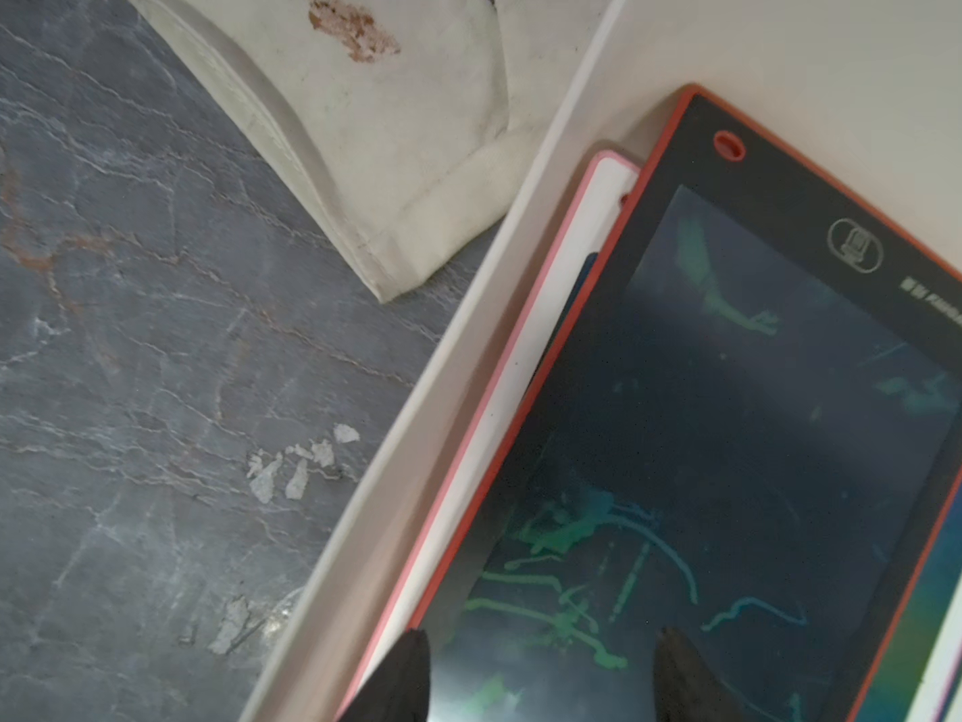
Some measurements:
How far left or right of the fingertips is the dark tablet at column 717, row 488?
right by 0.059 m
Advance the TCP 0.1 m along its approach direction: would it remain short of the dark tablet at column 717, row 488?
no
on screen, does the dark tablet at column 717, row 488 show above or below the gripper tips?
above
